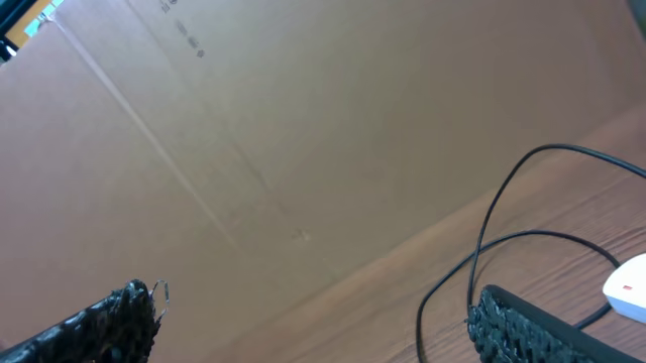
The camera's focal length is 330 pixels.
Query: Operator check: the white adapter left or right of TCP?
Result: I'd say right.
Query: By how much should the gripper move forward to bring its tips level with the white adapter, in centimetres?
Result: 14.3 cm.
